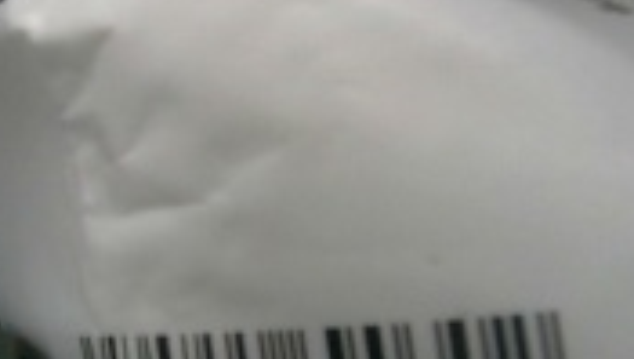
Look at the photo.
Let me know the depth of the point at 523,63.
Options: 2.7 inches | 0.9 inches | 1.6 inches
2.7 inches
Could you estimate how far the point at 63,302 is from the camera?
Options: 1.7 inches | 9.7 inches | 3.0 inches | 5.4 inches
3.0 inches
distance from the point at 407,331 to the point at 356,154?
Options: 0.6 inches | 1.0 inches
0.6 inches
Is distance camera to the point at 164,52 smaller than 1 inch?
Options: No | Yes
No
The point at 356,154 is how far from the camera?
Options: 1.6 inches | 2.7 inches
2.7 inches
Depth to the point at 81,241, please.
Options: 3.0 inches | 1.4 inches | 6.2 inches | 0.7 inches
3.0 inches
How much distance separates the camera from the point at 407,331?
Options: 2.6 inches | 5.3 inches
2.6 inches
